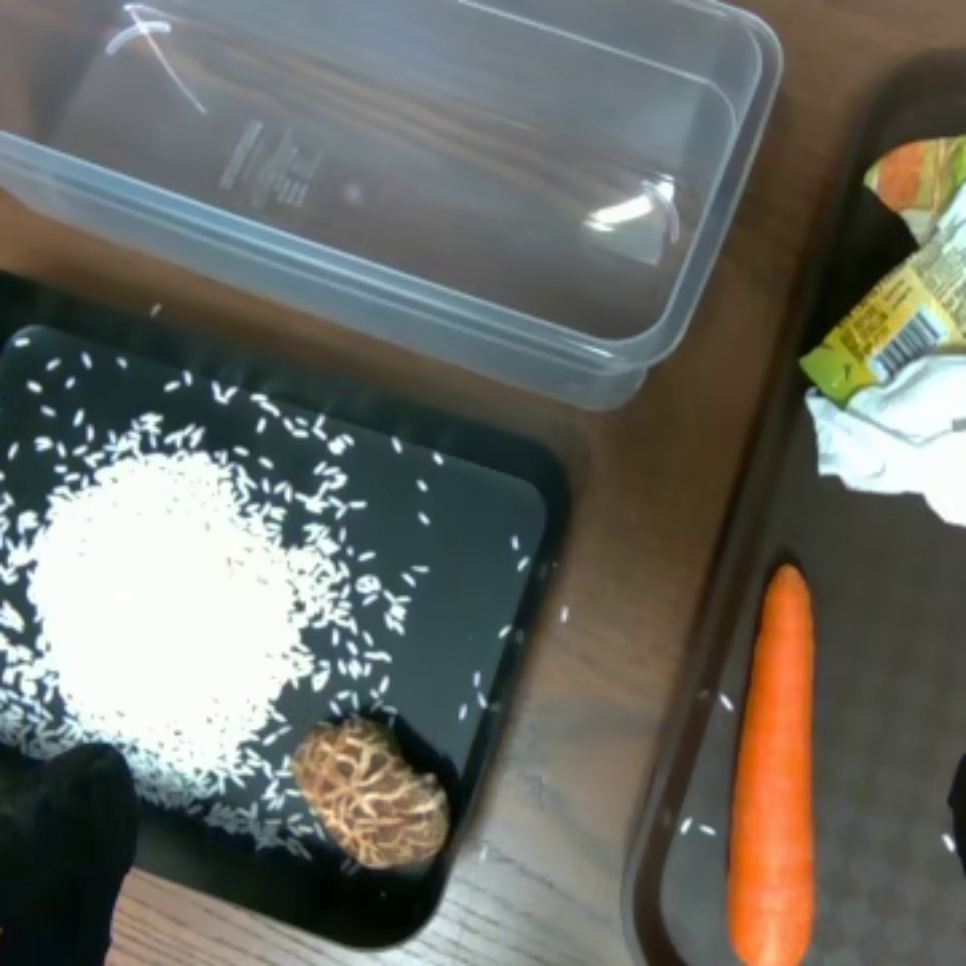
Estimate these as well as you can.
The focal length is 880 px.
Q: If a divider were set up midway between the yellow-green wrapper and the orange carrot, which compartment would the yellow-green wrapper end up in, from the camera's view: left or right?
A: right
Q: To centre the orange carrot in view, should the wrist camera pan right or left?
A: right
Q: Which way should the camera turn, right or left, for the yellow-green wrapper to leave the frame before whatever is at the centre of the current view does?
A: left
